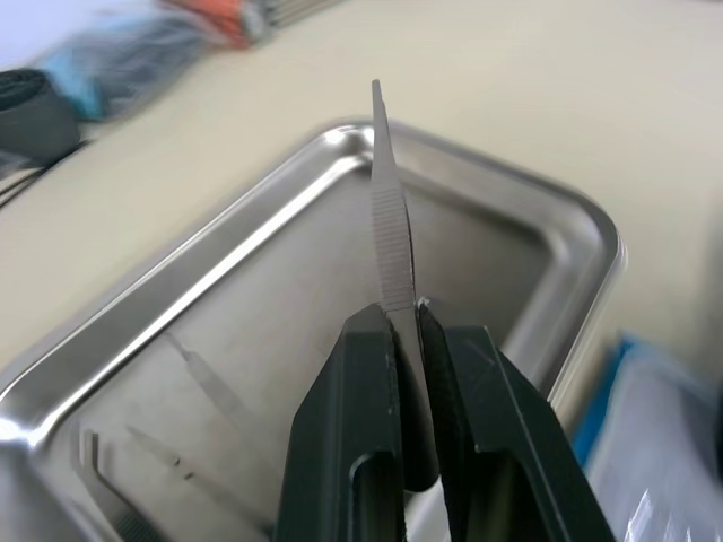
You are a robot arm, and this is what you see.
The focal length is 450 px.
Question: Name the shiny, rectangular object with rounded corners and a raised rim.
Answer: A metal tray

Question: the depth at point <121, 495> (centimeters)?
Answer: around 19 cm

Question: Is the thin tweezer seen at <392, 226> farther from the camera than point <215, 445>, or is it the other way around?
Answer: point <215, 445>

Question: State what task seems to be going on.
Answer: The gripper seems to be picking up or placing slender metal instruments at a tray.

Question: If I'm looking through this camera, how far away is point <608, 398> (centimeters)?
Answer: around 19 cm

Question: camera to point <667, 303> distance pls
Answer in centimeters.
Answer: around 23 cm

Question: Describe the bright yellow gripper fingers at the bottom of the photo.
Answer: The gripper fingers at the bottom are black, not bright yellow.

